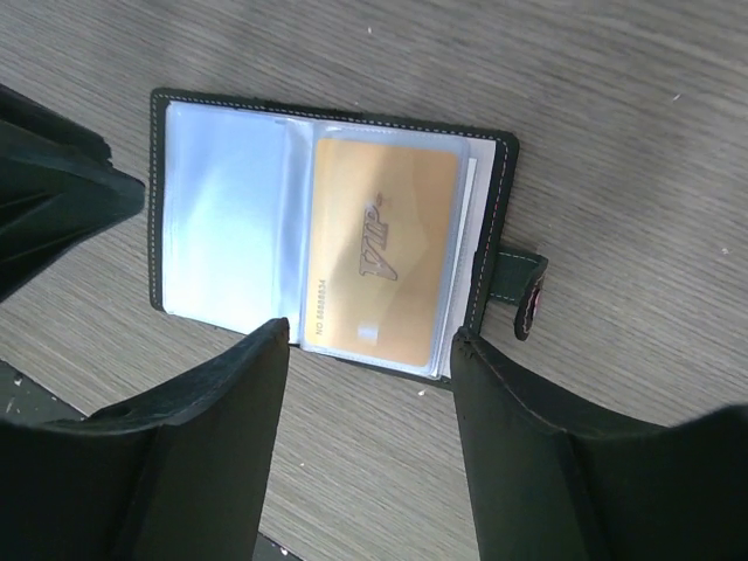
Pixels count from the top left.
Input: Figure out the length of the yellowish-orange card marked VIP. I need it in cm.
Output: ~8.5 centimetres
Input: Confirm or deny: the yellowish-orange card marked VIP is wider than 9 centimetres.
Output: No
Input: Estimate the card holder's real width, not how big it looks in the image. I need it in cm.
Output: ~9.9 centimetres
